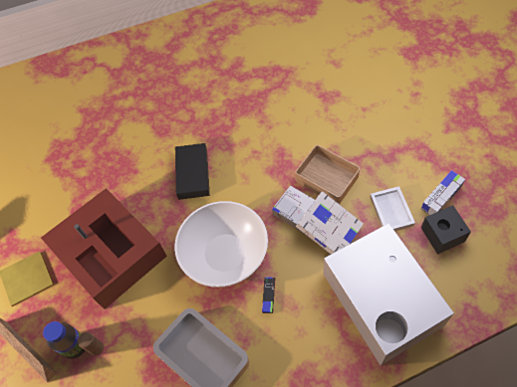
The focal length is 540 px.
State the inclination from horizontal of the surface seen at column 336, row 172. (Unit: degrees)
0 degrees
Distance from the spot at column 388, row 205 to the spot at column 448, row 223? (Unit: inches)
5 inches
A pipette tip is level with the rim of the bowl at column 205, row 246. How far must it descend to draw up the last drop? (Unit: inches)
2 inches
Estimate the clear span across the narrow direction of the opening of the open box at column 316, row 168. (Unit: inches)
3 inches
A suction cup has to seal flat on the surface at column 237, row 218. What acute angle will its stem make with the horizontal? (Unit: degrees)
45 degrees
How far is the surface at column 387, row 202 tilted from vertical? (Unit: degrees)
90 degrees
